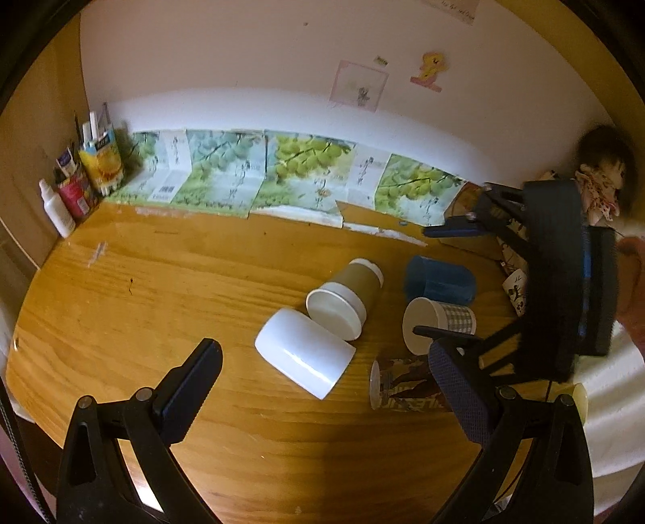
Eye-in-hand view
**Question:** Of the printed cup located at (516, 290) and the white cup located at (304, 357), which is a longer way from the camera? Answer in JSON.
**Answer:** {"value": "printed cup"}

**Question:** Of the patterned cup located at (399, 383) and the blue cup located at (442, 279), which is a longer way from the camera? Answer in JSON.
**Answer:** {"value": "blue cup"}

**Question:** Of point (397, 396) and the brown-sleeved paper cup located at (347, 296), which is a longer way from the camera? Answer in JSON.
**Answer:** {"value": "brown-sleeved paper cup located at (347, 296)"}

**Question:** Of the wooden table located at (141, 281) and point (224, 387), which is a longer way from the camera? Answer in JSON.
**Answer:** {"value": "wooden table located at (141, 281)"}

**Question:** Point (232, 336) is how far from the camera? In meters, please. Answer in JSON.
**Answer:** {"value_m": 0.272}

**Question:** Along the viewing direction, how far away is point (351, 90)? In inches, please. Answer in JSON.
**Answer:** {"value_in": 11.5}

